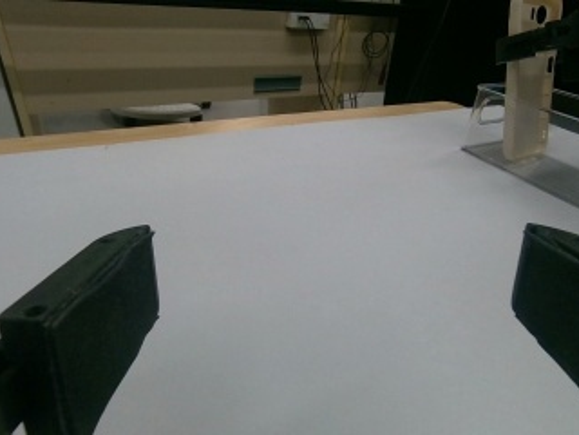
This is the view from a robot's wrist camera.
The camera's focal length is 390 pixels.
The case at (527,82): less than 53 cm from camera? yep
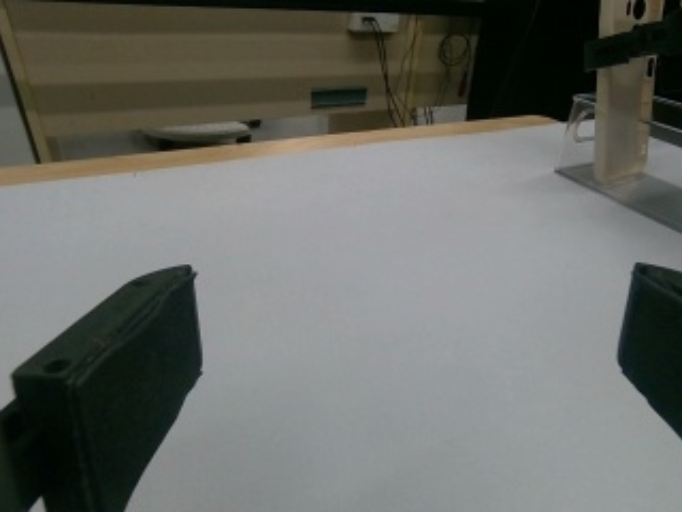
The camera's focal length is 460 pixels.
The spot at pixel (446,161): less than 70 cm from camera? yep
